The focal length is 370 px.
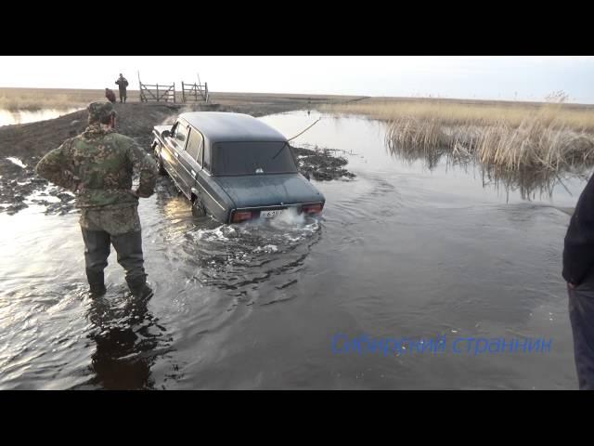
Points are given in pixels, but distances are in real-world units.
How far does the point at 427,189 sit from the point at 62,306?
9231 mm

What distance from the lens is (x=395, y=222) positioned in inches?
300

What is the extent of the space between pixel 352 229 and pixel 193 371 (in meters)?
4.46

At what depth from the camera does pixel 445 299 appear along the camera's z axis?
4.76 m

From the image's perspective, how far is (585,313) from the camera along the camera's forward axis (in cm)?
208

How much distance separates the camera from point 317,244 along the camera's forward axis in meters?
6.22

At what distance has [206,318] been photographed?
4.07 meters

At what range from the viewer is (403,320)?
4266 millimetres

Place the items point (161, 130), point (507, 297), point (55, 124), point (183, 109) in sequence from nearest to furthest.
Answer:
point (507, 297)
point (161, 130)
point (55, 124)
point (183, 109)

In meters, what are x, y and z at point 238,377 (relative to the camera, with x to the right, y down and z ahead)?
(-0.52, 1.36, 3.23)

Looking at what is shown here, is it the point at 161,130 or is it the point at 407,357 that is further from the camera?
the point at 161,130

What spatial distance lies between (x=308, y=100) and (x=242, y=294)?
59.8 m

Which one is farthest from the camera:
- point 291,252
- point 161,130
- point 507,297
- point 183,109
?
point 183,109

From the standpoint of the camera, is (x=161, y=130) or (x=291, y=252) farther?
(x=161, y=130)

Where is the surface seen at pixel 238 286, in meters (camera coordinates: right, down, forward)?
(-0.76, 0.82, 4.77)

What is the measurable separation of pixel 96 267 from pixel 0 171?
24.4 feet

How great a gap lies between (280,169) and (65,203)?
4393 mm

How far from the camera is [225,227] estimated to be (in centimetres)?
611

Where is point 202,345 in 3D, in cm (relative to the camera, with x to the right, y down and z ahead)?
(-93, 120, 364)

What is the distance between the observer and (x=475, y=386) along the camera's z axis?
3303mm

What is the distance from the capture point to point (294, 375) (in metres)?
3.32

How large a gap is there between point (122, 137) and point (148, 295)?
1.82 m

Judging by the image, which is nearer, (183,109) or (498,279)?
(498,279)
